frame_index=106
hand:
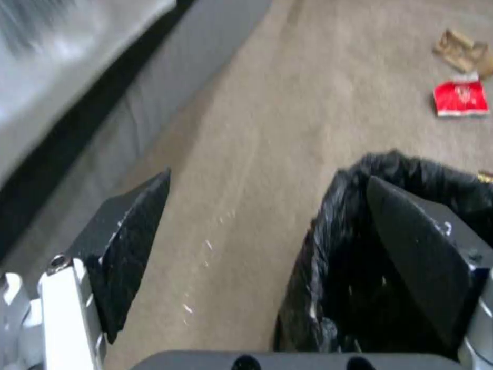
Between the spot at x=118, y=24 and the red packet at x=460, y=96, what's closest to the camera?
The spot at x=118, y=24
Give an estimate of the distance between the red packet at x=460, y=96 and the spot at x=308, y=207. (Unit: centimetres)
About 56.9 cm
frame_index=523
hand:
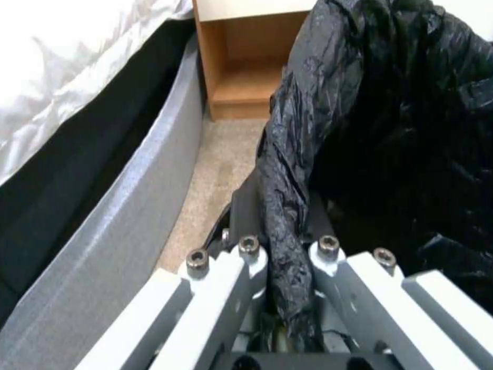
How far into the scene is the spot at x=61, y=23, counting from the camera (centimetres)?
About 36.4 cm
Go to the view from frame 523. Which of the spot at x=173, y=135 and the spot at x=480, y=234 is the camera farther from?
The spot at x=173, y=135
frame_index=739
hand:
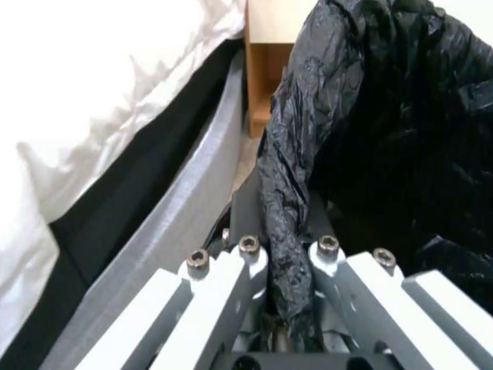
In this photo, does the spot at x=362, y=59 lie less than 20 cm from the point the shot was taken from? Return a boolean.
True
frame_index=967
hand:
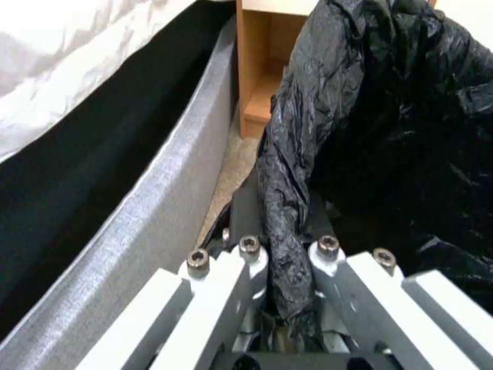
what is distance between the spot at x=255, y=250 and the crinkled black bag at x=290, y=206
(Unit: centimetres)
About 2.3 cm
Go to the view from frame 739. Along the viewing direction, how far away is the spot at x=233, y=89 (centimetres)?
About 86.2 cm
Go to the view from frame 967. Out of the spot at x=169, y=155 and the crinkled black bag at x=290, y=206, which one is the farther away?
The spot at x=169, y=155
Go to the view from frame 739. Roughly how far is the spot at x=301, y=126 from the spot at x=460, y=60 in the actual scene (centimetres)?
About 10.9 cm
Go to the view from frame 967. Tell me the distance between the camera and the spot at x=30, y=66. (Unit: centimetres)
About 22.0 cm
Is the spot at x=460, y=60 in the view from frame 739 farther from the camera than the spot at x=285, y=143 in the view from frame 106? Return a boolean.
False
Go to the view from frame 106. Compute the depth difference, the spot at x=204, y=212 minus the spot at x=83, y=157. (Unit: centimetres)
About 11.4 cm
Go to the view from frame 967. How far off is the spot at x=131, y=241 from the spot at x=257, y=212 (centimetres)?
About 29.4 cm
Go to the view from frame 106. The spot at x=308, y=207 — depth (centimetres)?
About 55.4 cm
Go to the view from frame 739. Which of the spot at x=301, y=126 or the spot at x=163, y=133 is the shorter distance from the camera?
The spot at x=301, y=126
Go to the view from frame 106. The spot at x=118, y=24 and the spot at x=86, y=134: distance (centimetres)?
About 16.9 cm
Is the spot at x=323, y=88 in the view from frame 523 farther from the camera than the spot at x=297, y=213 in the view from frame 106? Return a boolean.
False
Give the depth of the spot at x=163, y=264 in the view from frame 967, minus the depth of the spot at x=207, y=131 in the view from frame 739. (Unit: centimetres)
-25.2 cm
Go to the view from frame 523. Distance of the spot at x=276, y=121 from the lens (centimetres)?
About 12.3 cm
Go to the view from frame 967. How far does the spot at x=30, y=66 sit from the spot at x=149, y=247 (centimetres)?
About 23.1 cm
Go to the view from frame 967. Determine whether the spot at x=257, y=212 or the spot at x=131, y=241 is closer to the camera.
The spot at x=257, y=212
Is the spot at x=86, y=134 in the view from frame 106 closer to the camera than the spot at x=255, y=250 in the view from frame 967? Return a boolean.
False
